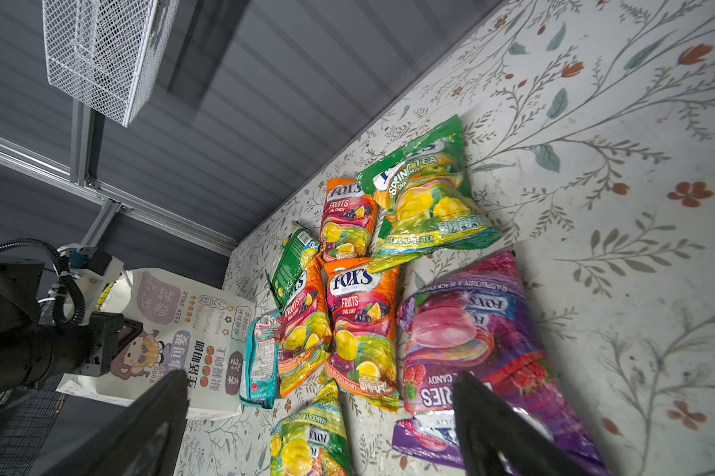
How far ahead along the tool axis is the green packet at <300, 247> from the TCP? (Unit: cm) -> 36 cm
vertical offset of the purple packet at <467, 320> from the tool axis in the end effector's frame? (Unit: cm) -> down 7 cm
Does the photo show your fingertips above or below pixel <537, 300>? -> below
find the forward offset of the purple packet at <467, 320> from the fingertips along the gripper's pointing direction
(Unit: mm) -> 100 mm
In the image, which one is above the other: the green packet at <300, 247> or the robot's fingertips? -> the green packet at <300, 247>
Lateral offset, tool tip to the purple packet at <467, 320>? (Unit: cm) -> right 12 cm
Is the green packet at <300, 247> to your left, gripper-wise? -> yes
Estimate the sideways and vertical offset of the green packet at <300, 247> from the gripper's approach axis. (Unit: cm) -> left 3 cm, then down 15 cm
